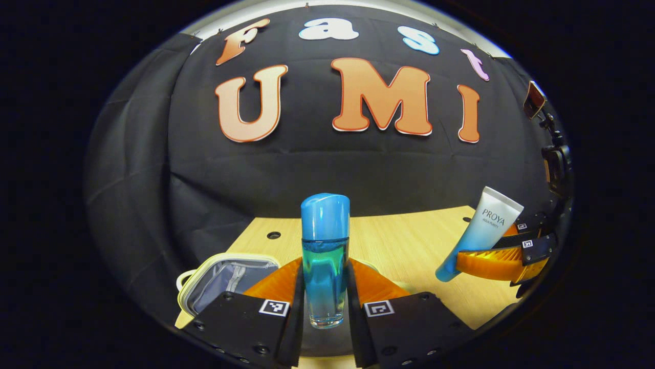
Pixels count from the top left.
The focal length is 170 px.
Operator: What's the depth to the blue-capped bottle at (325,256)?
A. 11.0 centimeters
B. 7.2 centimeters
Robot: A
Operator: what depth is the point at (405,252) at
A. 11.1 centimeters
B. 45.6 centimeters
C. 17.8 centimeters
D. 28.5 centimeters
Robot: B
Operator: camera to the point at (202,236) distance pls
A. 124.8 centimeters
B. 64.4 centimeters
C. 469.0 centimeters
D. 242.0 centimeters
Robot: B
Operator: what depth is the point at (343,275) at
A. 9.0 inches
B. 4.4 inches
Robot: B
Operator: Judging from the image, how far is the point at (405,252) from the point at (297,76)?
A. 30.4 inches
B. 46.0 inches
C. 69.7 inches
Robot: A
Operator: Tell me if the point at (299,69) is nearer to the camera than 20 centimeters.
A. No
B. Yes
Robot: A
